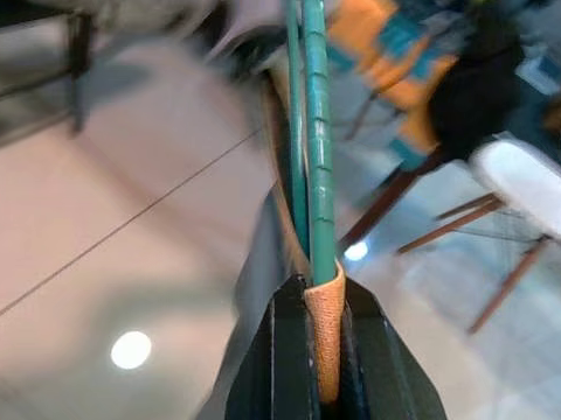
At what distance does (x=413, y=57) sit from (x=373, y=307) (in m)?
0.905

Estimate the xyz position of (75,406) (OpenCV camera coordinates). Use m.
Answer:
(-0.400, 0.384, 0.901)

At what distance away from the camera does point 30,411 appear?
0.870 meters

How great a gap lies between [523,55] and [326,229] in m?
0.996

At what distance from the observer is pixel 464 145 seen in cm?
96.2

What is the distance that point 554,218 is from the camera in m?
1.252

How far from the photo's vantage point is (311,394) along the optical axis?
2.60 inches

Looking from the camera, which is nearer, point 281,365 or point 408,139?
point 281,365

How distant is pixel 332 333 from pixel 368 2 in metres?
0.922

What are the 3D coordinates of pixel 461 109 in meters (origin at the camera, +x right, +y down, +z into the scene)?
(0.343, -0.191, 0.905)

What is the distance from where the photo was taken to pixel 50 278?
3.374 ft

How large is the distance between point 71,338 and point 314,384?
1.033 meters

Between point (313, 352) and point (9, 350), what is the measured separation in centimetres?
103.1

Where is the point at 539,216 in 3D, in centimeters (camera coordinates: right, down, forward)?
(67.1, 1.8, 122.6)

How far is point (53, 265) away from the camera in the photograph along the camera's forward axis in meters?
1.050

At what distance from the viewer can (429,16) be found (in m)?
0.890

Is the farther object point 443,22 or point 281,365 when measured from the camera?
point 443,22

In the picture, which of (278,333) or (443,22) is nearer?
(278,333)

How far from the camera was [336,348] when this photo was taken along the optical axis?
0.077 meters

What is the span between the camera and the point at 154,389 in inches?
38.52
